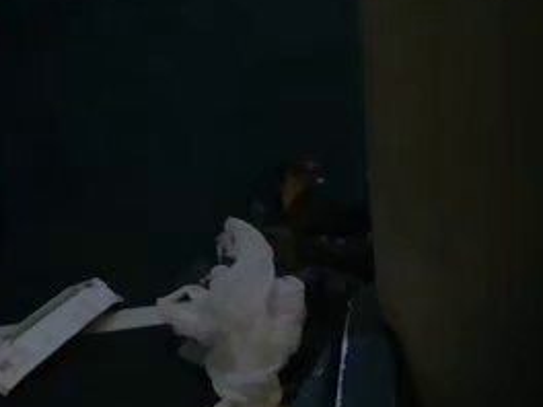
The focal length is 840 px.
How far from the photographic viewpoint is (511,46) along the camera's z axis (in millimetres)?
58

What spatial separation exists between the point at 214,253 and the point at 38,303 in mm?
197

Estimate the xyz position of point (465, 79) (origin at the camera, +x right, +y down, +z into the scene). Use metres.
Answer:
(0.014, -0.009, 0.059)

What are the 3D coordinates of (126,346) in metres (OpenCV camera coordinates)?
(-0.147, 0.146, 0.933)

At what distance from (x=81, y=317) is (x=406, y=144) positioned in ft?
3.03

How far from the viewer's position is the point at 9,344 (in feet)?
3.08

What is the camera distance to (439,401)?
79 millimetres

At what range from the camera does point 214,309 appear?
0.87 metres

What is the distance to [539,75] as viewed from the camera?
0.06 meters

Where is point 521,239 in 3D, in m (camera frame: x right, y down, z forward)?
(0.019, 0.003, 0.064)

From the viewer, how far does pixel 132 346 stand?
0.93 m

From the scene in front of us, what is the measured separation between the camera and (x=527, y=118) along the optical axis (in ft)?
0.19

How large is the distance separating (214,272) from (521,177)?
0.85 m

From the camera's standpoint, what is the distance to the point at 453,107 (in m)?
0.06

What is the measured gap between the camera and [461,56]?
5.9 centimetres

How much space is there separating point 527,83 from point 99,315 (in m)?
0.94
